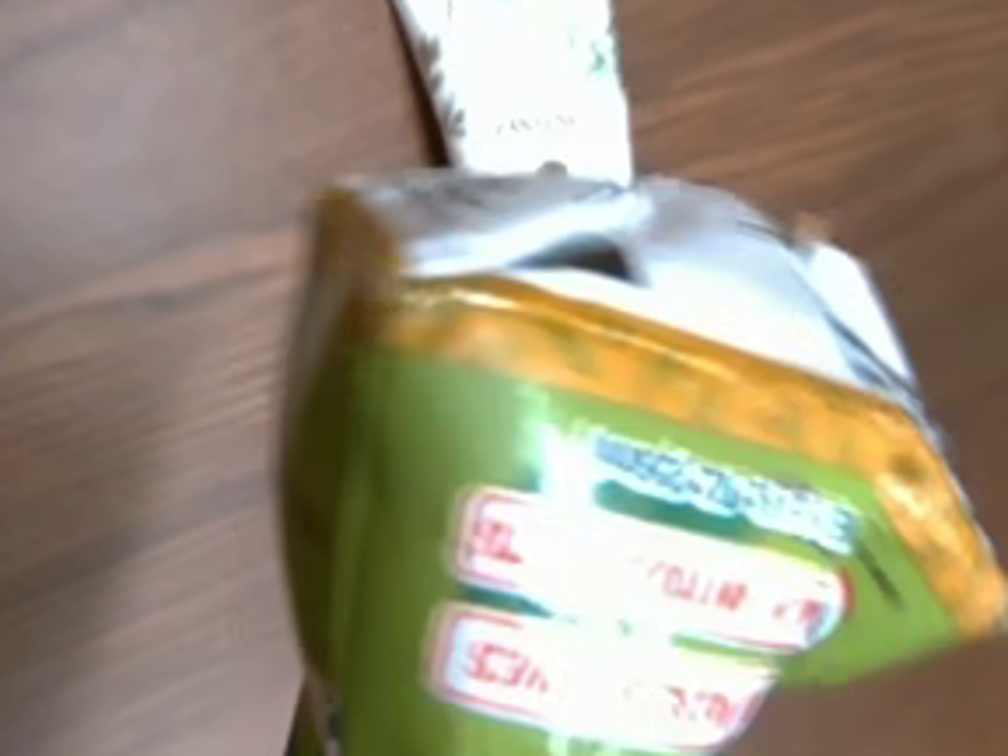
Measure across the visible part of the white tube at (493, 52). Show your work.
Physical span: about 6.6 cm
Opposite edges: (417, 61), (615, 40)
Span in the image = sqrt((615 - 417)^2 + (61 - 40)^2) = 199 px
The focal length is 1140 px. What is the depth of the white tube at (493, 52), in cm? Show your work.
Depth = focal length * physical span / span in the image = 1140 * 6.6 / 199 = 37.8 cm
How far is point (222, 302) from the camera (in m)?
0.35
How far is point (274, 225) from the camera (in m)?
0.36
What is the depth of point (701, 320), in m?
0.07
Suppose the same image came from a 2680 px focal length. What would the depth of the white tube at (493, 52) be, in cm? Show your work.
Depth = focal length * physical span / span in the image = 2680 * 6.6 / 199 = 88.9 cm
